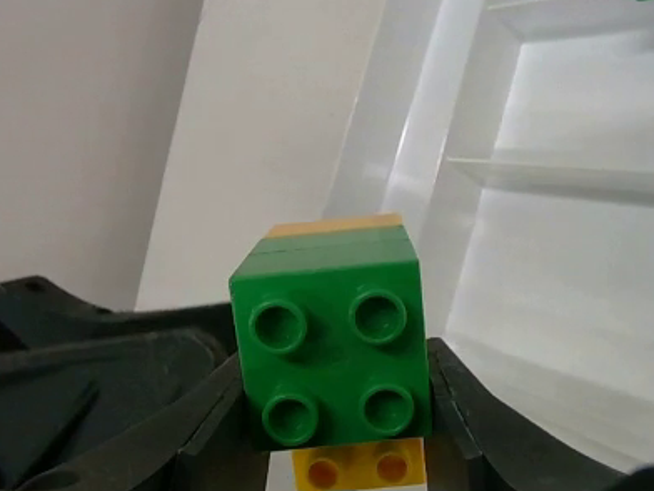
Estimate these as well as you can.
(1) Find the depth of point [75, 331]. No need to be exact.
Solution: approx. 9 inches
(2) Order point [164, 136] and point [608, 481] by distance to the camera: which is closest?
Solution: point [608, 481]
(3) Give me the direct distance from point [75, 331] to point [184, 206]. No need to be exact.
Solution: approx. 18 inches
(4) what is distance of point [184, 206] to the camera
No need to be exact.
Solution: approx. 27 inches
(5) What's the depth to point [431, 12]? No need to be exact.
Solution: approx. 16 inches
